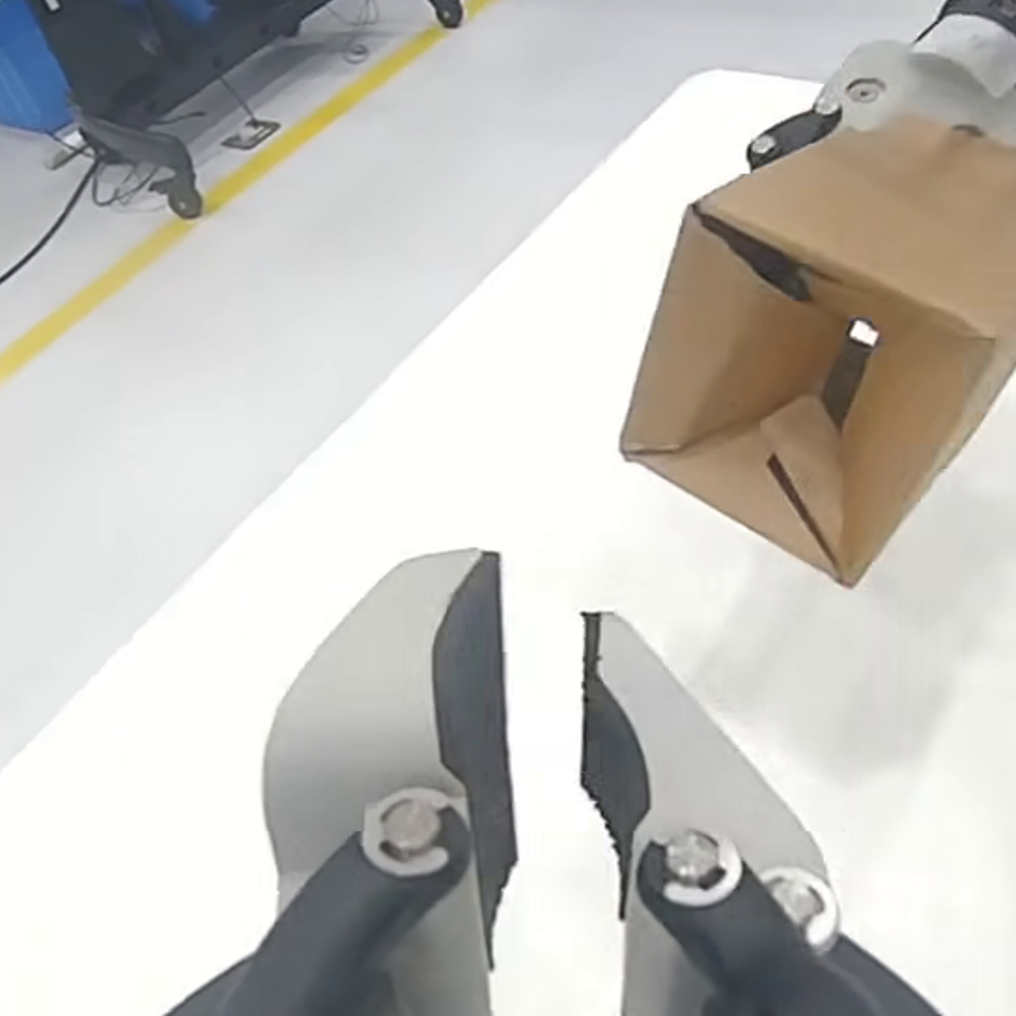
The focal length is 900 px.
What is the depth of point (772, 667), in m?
0.406
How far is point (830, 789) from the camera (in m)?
0.371
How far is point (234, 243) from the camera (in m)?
1.900
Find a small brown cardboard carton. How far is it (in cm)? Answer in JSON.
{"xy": [856, 296], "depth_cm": 21.7}
